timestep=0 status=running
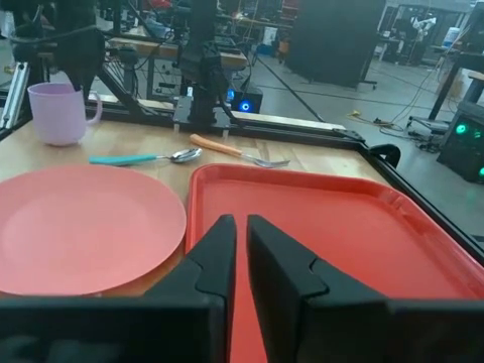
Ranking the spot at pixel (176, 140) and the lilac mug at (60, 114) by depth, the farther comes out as the spot at pixel (176, 140).
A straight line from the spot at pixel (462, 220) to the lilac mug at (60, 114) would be 2.86 meters long.
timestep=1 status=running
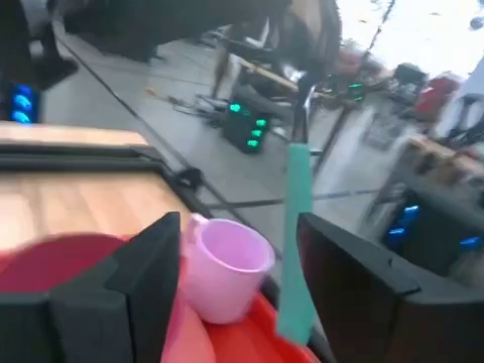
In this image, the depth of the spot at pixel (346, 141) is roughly 3.93 meters.
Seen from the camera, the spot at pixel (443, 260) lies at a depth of 2.50 meters.
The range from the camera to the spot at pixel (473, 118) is 3.13 meters.
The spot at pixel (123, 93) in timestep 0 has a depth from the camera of 0.66 meters.
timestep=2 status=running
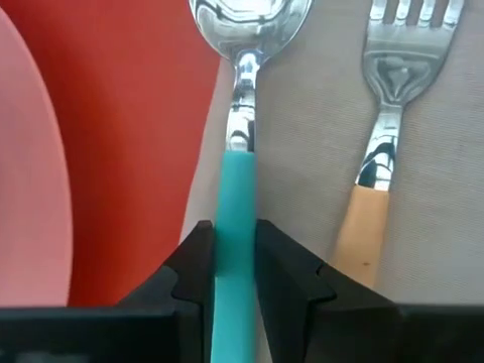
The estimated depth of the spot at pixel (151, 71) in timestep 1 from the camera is 4.79 meters.
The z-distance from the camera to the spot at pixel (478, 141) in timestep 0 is 3.28 meters.
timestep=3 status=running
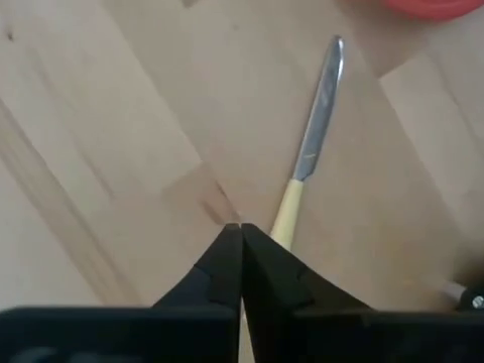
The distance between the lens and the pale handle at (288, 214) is 0.25 meters.
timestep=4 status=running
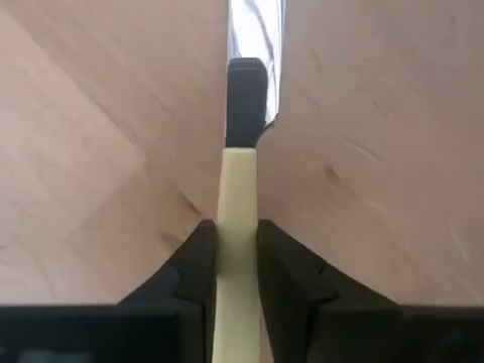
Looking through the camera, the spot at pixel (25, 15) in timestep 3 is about 0.20 meters away.
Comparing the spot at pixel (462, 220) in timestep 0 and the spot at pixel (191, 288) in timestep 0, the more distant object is the spot at pixel (462, 220) in timestep 0.
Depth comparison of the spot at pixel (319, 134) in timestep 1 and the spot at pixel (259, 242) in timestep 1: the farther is the spot at pixel (319, 134) in timestep 1.
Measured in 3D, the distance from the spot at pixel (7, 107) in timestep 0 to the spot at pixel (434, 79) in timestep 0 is 5.39 meters.
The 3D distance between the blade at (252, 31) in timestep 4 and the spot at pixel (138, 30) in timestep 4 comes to 0.04 meters.
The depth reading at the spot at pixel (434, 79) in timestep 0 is 4.79 meters.
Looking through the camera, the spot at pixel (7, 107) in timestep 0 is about 0.58 meters away.
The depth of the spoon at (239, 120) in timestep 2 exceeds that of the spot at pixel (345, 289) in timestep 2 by 0.04 meters.
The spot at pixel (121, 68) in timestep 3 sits 0.22 meters from the camera.
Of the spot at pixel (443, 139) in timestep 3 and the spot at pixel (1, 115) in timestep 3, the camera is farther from the spot at pixel (443, 139) in timestep 3.
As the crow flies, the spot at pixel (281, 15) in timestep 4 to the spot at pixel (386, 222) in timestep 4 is 0.08 meters.
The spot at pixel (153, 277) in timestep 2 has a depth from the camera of 0.06 meters.
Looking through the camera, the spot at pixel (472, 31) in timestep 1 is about 3.33 meters away.
